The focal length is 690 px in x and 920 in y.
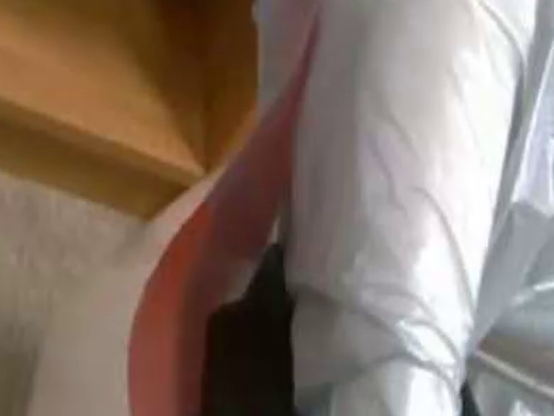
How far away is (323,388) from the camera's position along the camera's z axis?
0.10 meters

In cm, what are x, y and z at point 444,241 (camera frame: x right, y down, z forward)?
(2.5, 0.4, 10.6)

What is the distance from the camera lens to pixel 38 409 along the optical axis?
1.374 ft

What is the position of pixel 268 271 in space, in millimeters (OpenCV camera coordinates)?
(-2, 10, 137)

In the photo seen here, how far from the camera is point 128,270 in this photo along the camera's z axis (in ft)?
1.63

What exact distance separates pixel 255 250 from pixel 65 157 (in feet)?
1.18

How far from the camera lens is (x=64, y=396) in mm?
431

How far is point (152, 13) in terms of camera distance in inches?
20.56

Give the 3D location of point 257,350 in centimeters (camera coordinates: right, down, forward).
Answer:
(-0.4, 1.9, 12.3)

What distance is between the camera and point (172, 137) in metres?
0.48

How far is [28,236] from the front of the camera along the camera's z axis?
46.3 cm

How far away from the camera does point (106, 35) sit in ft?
1.59

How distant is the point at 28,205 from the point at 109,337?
89 millimetres

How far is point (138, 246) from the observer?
1.673 feet

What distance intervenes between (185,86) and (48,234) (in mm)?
127
